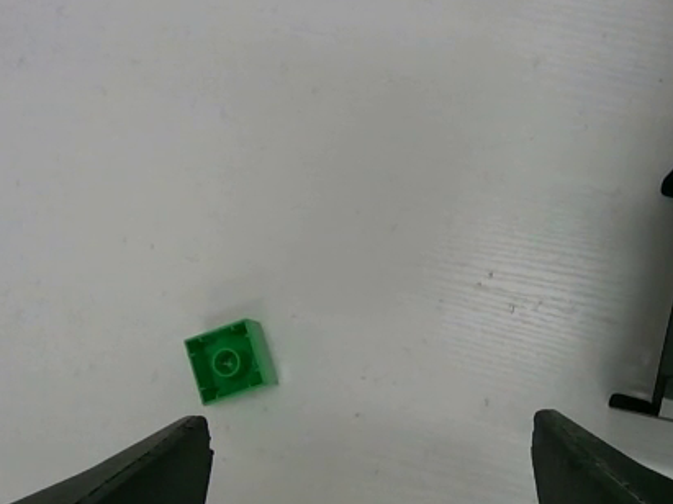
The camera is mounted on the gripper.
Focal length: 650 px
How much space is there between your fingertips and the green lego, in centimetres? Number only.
16.5
